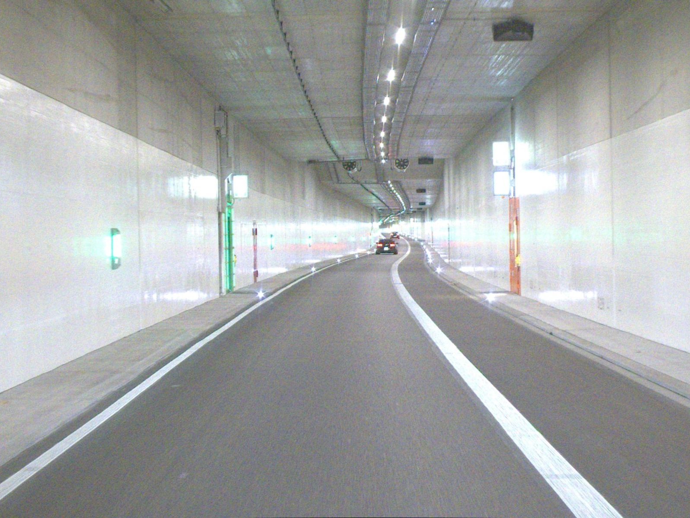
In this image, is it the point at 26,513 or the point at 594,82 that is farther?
the point at 594,82

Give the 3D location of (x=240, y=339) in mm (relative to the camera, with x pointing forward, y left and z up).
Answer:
(22905, 1609, -1235)

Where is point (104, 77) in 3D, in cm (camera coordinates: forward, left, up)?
(1924, 312, 234)

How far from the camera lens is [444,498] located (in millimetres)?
8899

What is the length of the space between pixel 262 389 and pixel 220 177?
19579 millimetres

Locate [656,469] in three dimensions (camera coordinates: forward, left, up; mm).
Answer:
(10164, -2144, -1438)

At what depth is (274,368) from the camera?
58.8 ft

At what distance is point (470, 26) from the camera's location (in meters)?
23.9

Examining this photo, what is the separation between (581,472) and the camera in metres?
10.00

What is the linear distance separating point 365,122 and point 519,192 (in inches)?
277

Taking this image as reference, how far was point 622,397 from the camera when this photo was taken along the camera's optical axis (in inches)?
591

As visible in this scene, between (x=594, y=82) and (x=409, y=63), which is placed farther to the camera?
(x=409, y=63)

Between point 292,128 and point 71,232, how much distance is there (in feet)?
93.3

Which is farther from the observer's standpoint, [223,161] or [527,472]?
[223,161]

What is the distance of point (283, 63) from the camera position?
2861 centimetres

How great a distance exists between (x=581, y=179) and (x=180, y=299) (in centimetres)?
788

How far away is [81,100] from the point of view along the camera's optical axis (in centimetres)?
1771

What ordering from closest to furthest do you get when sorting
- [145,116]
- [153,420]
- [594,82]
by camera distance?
[153,420] < [145,116] < [594,82]

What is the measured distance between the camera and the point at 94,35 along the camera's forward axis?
18.5 meters

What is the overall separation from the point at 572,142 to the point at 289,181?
30.6 metres

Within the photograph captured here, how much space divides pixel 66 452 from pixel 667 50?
1186 centimetres

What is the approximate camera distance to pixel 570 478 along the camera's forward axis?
31.9 feet

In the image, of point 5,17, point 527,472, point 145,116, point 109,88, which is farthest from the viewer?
point 145,116
